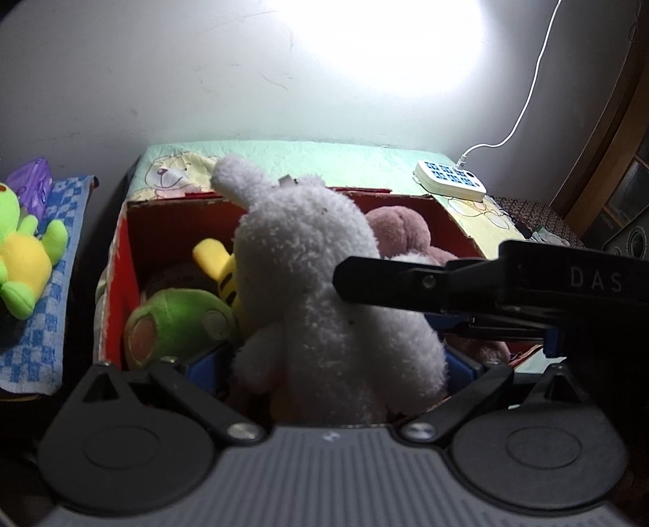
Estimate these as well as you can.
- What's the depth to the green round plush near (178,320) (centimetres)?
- 13.5 centimeters.
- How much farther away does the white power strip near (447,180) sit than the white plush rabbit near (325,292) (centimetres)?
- 46.5 centimeters.
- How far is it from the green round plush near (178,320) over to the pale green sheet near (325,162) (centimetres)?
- 49.4 centimeters.
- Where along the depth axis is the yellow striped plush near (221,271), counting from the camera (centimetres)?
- 19.5 centimeters.
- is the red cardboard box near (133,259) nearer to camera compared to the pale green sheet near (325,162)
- Yes.
